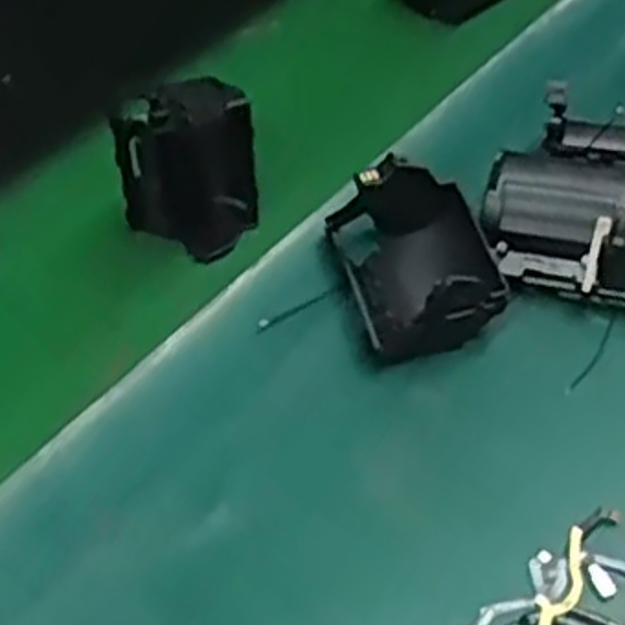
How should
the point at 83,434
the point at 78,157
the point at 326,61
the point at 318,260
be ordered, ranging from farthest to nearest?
the point at 326,61
the point at 78,157
the point at 318,260
the point at 83,434

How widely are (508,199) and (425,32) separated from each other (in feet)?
0.618

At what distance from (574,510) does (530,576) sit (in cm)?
3.0

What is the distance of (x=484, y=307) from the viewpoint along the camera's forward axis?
1.327 feet

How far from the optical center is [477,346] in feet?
1.362

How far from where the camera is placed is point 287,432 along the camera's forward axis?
39.5 centimetres

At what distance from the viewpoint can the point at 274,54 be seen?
1.861 feet

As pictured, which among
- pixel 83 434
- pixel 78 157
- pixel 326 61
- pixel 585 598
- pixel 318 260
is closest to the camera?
pixel 585 598

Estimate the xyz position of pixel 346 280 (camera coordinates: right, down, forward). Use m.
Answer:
(0.013, -0.013, 0.427)

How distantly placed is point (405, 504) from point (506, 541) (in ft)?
0.121

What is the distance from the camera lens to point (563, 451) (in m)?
0.380

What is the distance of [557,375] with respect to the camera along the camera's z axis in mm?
405

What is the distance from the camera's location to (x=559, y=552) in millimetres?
355

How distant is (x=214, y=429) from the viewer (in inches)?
15.37

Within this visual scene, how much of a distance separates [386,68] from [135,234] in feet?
0.571

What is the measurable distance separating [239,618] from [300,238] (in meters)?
0.158

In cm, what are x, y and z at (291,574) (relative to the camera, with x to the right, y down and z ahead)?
(-0.7, 8.6, 36.1)

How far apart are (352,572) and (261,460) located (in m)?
0.052

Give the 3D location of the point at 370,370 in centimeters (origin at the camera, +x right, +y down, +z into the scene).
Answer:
(2.2, 2.2, 41.1)

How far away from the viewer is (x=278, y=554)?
365 millimetres

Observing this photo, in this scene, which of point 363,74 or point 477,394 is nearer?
point 477,394

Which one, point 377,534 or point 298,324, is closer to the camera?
point 377,534
